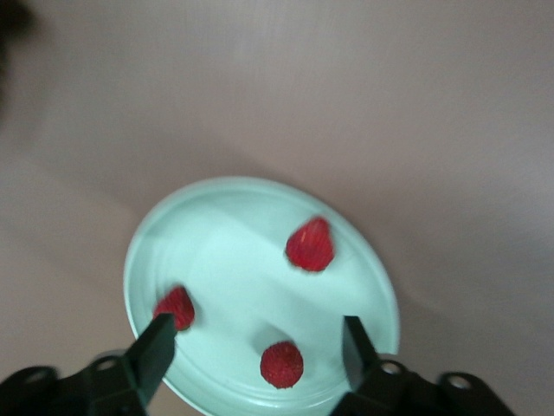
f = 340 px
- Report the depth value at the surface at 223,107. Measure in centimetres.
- Around 22.8 cm
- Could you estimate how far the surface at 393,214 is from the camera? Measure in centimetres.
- Around 22.1 cm
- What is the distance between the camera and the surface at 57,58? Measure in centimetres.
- Around 24.7 cm
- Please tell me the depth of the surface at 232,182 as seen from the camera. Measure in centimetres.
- Around 24.1 cm
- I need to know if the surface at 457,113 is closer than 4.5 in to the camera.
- Nope
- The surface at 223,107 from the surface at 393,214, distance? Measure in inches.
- Around 5.3 in
